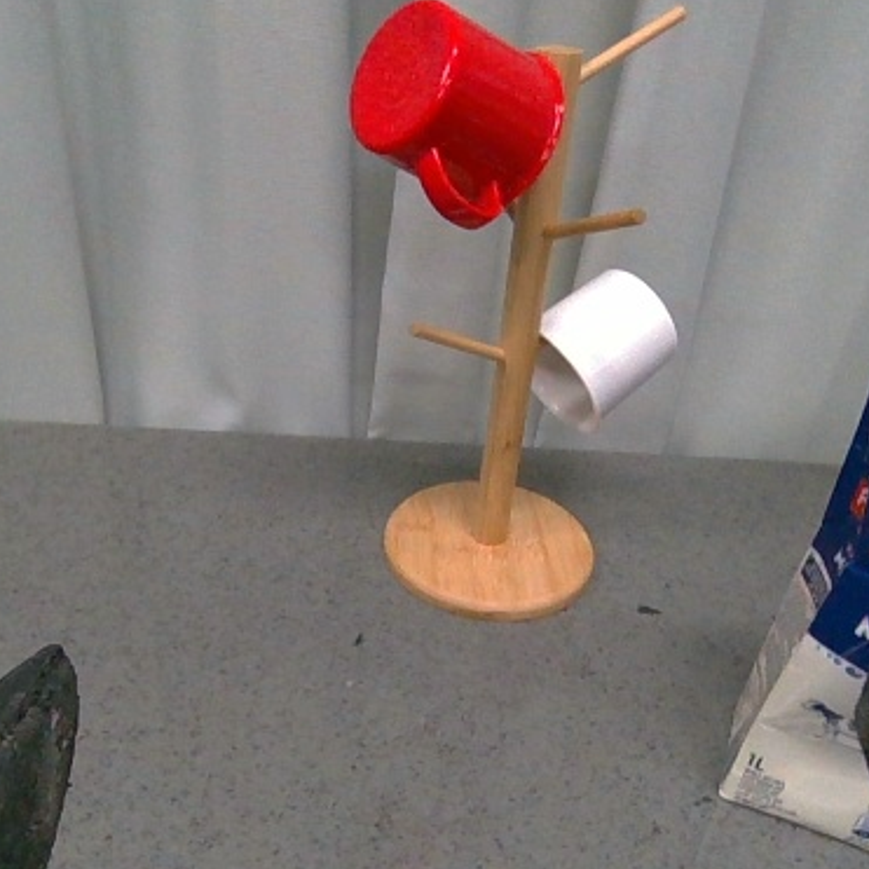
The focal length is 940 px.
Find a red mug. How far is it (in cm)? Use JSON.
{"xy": [460, 108], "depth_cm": 38.2}
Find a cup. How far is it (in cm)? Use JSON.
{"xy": [612, 333], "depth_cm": 50.5}
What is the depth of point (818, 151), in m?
0.588
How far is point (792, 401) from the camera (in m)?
0.690
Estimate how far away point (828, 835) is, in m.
0.429
